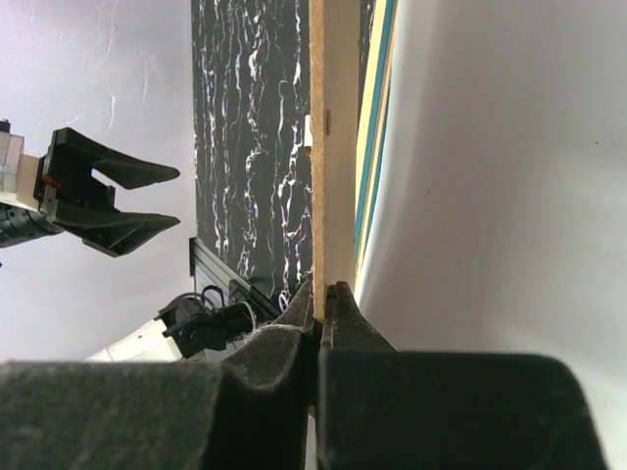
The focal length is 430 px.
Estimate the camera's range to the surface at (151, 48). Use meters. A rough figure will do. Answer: Estimated at 0.81 m.
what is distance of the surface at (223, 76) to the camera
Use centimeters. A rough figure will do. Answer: It's 73 cm away.
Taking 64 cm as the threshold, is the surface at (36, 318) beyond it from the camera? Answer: Yep.
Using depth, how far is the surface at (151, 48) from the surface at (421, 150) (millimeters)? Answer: Roughly 637 mm in a straight line.
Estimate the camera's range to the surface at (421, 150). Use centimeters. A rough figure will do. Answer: Its depth is about 39 cm.
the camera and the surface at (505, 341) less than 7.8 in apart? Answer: Nope.
